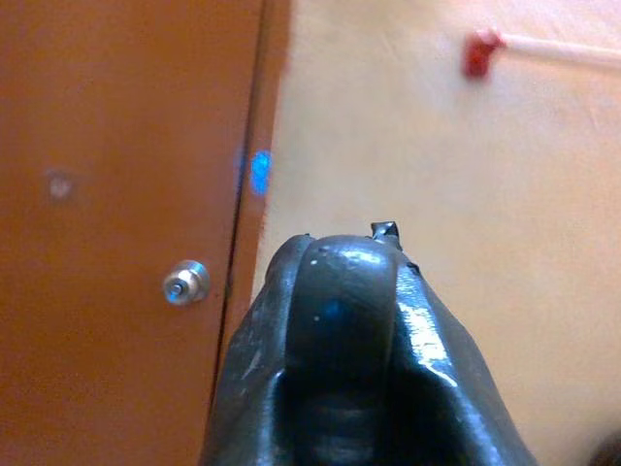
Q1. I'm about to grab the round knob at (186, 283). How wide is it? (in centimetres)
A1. It's about 6.9 cm across.

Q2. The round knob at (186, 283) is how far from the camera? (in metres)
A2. 0.570 m.

